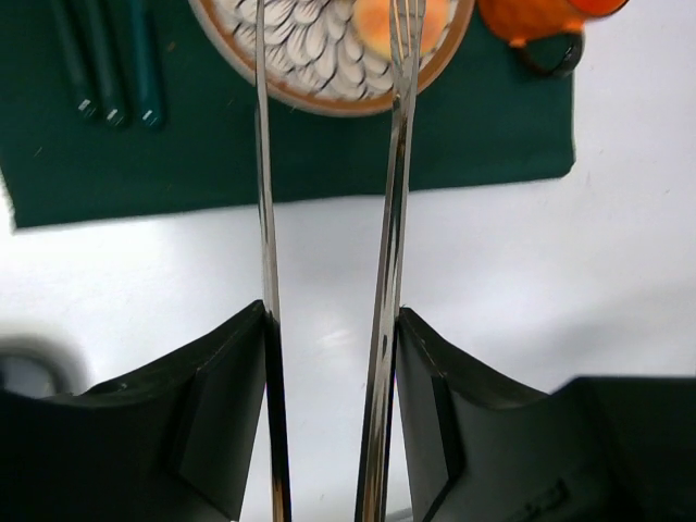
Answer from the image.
The image puts the surface at <270, 477> at a depth of 39.0 centimetres.
Seen from the camera, the surface at <413, 235> lies at a depth of 38.2 centimetres.
By my estimate, the surface at <324, 243> is 35.6 centimetres from the camera.
Between the surface at <333, 438> and the surface at <562, 467>, the one lying at greater depth is the surface at <333, 438>.
